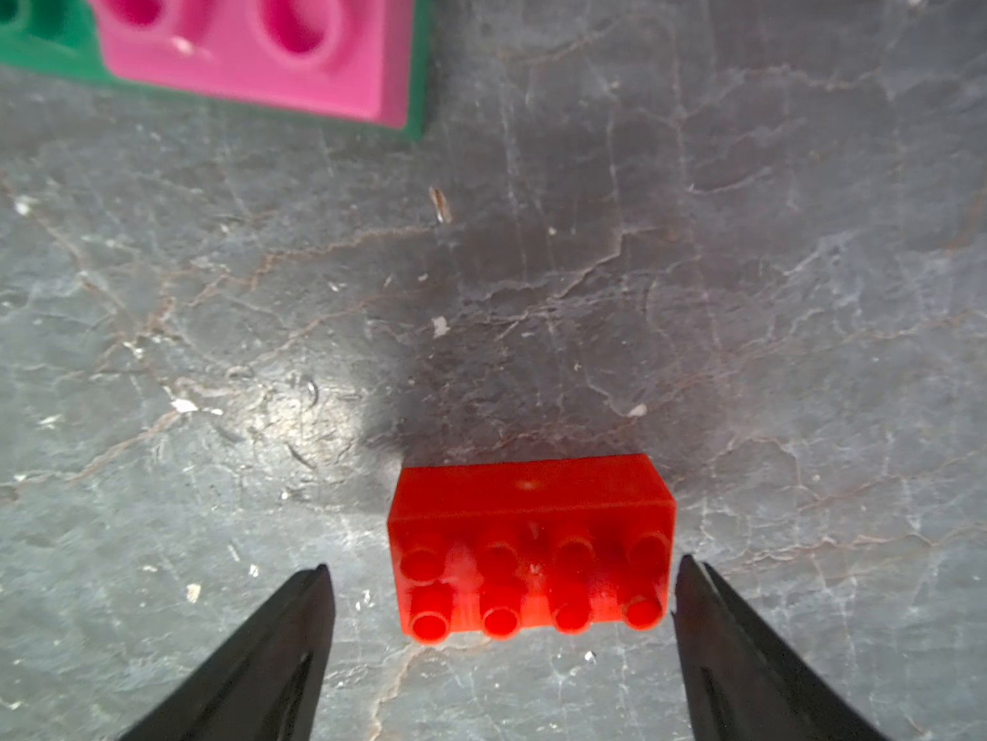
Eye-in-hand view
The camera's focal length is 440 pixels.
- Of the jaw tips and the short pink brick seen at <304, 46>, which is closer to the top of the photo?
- the short pink brick seen at <304, 46>
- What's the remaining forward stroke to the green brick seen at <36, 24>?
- 13 millimeters
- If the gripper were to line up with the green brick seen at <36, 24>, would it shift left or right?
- left
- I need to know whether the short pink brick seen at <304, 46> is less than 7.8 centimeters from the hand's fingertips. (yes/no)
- no
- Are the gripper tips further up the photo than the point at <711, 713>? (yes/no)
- yes
